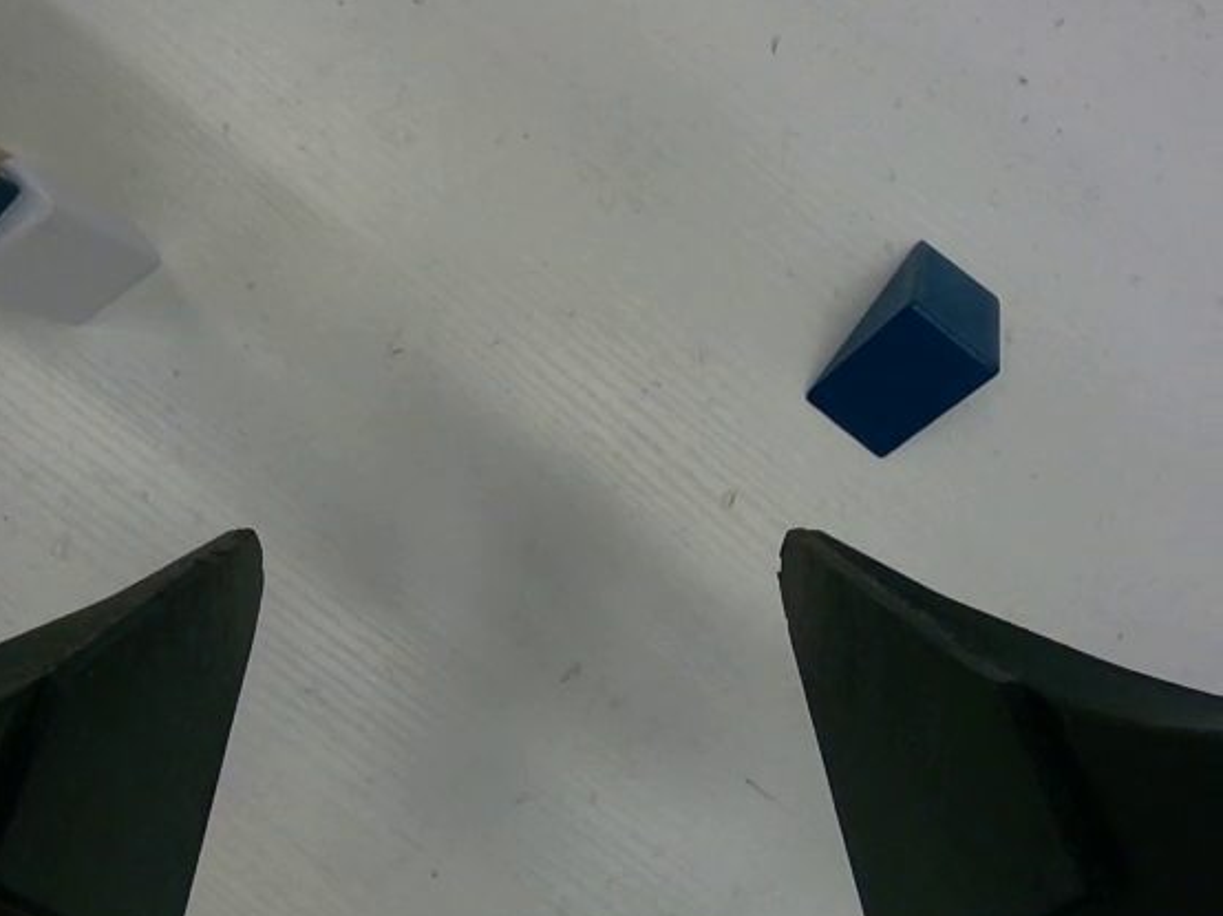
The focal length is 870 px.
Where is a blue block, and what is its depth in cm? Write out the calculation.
Pixel: (921, 349)
Edge pixels: (859, 439), (975, 283)
Apparent span = √((975 − 859)² + (439 − 283)²) = 194 px
Physical span ≈ 5.3 cm
Depth = focal length × physical span / apparent span = 870 × 5.3 / 194 = 23.8 cm
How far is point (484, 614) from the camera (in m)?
0.238
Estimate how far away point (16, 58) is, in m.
0.234
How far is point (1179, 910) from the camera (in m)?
0.063
